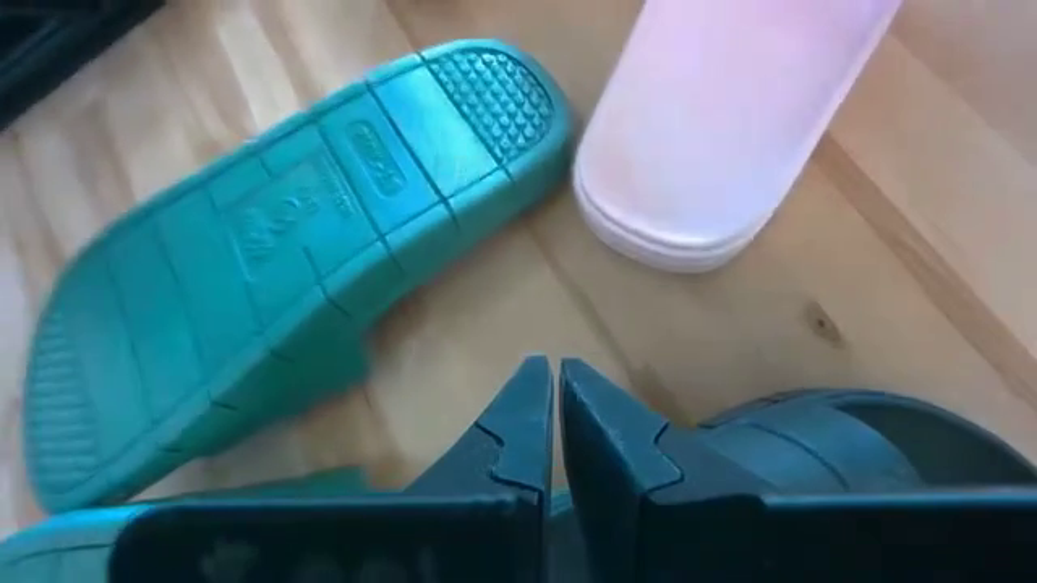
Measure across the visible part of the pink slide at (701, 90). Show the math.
Real size ≈ 8.3 cm
Endpoints: (626, 45), (809, 155)
Apparent size = √((809 - 626)² + (155 - 45)²) = 214 px
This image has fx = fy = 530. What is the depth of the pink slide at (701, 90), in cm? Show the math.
Distance = focal length · real size / apparent size = 530 · 8.3 / 214 = 20.6 cm
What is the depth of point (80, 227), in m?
0.309
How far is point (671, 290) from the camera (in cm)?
21.1
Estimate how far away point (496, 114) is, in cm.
21.2
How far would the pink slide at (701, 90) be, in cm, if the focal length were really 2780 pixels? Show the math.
Distance = focal length · real size / apparent size = 2780 · 8.3 / 214 = 107.8 cm
